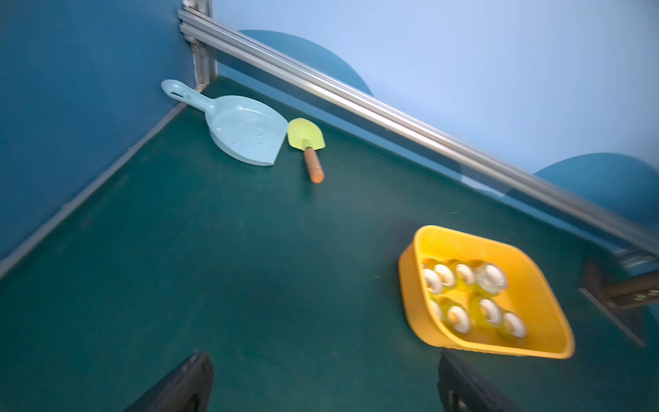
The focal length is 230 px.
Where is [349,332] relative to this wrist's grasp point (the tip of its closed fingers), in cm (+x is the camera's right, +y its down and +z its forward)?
(3.0, 8.3, 19.6)

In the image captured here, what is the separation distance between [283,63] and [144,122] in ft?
0.822

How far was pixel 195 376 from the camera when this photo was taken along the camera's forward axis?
82mm

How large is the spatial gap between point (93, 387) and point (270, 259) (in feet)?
0.620

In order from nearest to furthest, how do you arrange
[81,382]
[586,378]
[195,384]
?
[195,384]
[81,382]
[586,378]

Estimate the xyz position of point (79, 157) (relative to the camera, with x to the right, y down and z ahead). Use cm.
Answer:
(-29.9, -7.1, 28.0)

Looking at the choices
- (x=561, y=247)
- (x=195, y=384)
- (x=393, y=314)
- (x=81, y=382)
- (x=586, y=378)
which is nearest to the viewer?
(x=195, y=384)

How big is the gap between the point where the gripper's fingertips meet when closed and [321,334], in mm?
201

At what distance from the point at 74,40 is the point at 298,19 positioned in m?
0.327

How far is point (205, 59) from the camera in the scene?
45.4 cm

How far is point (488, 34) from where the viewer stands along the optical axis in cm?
39.5

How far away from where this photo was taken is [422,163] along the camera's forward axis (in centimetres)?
55.9

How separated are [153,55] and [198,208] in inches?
9.60

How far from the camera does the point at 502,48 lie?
0.404 meters

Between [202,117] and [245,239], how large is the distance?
0.238 metres

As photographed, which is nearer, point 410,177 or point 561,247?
point 410,177

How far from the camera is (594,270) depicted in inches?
21.59

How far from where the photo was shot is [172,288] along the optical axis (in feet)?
0.837

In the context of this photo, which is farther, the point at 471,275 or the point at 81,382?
the point at 471,275

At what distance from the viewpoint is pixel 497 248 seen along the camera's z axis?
386 mm

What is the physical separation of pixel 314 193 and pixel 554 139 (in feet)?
1.734

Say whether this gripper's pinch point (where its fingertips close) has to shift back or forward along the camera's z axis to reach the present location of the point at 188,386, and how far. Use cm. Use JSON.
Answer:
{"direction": "back", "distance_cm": 1.8}

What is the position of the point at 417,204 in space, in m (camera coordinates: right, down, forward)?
(0.185, -0.027, 0.464)

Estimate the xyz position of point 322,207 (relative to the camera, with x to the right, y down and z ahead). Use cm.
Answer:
(-0.5, -1.7, 38.0)

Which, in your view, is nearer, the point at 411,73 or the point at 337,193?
the point at 337,193

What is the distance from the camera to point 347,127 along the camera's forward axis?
0.531 meters

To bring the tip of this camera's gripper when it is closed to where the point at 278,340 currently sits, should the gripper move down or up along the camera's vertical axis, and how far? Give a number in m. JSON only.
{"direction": "down", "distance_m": 0.078}
